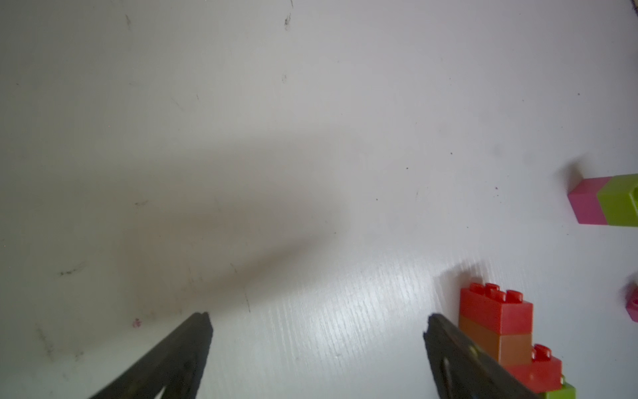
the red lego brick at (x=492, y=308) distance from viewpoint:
156mm
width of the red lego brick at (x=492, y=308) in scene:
26mm
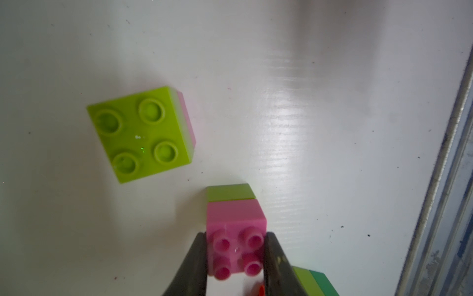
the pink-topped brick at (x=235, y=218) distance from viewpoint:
85mm
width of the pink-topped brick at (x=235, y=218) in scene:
29mm
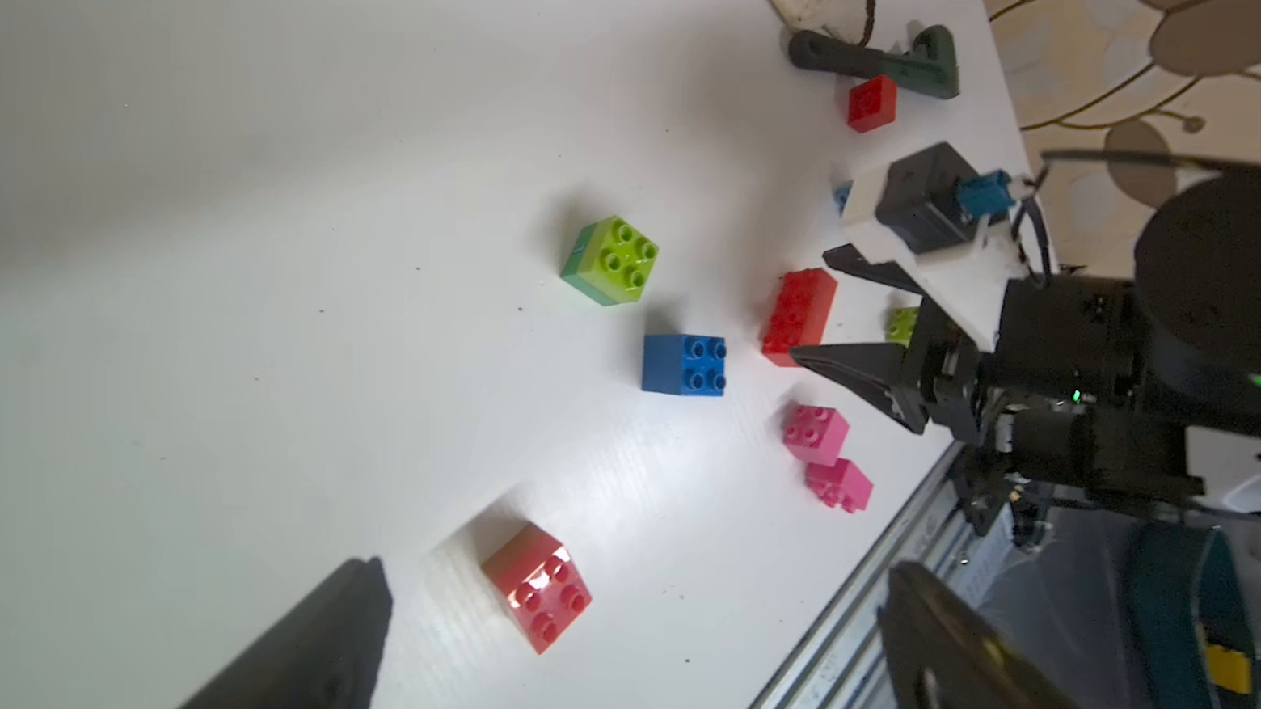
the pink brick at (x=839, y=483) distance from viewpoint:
367mm
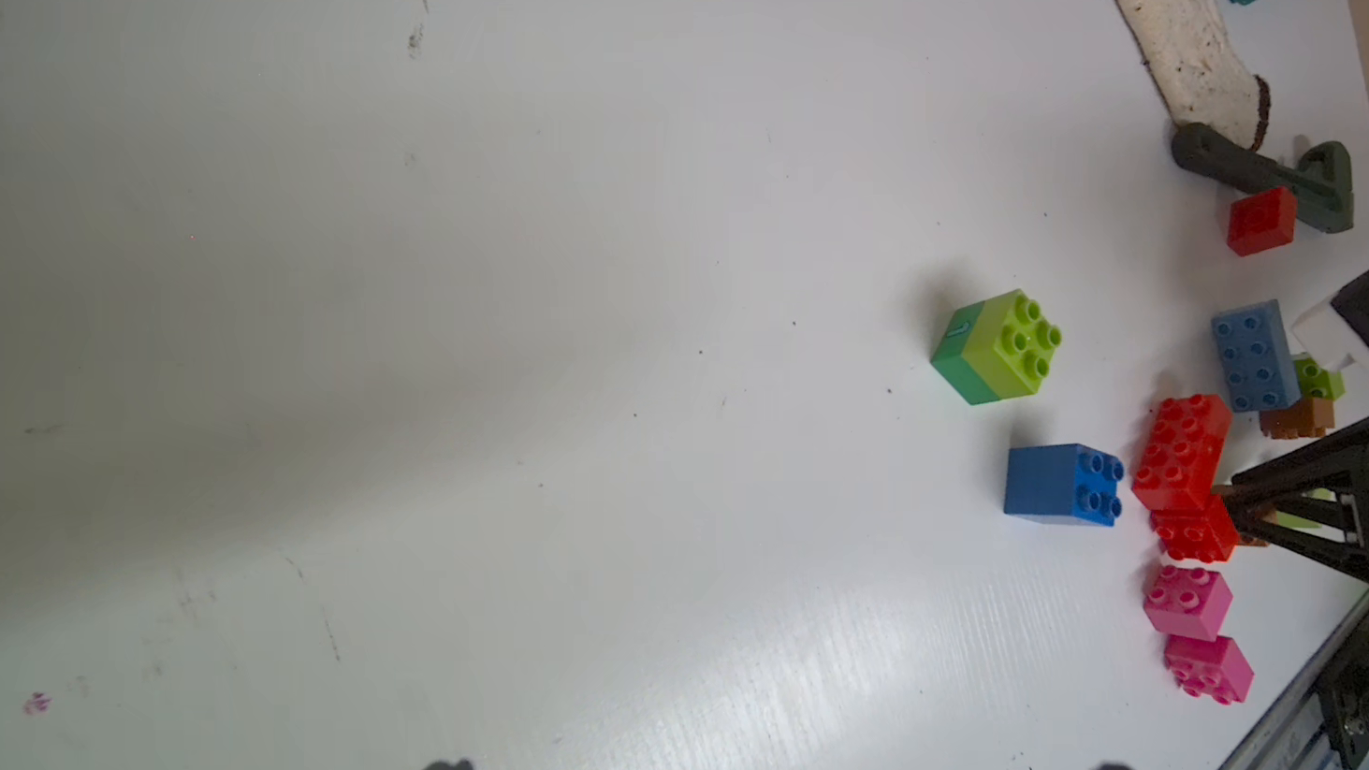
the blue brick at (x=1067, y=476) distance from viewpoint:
286mm
